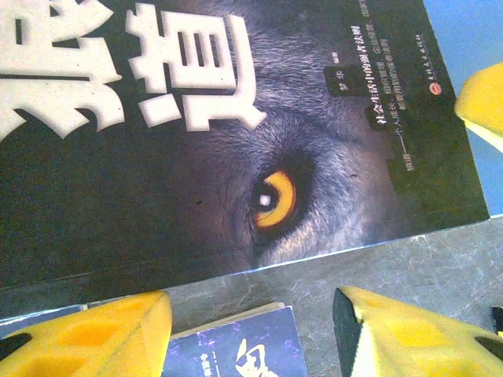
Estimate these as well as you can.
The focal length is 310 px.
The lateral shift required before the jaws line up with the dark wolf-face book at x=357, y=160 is 41 mm to the right.
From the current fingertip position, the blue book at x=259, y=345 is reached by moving 7 mm to the right, 142 mm down and 94 mm forward.
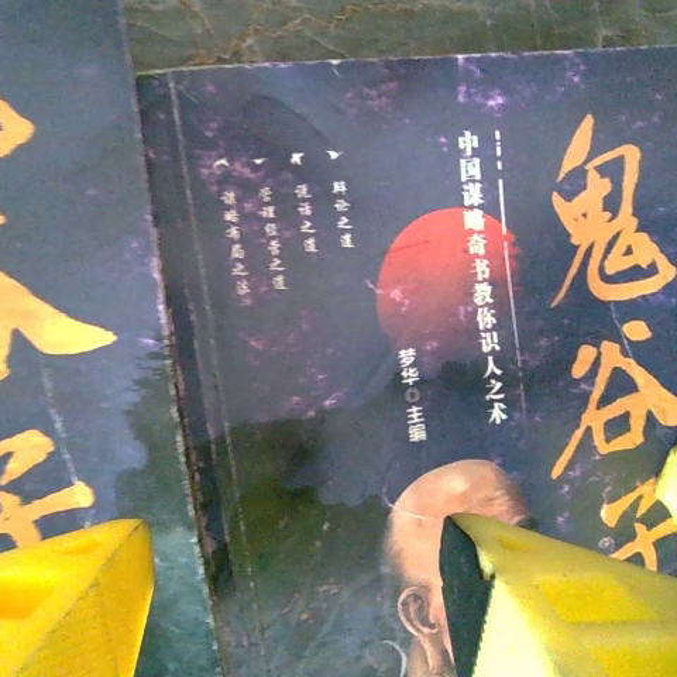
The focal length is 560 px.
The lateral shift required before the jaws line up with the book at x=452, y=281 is 35 mm to the right.
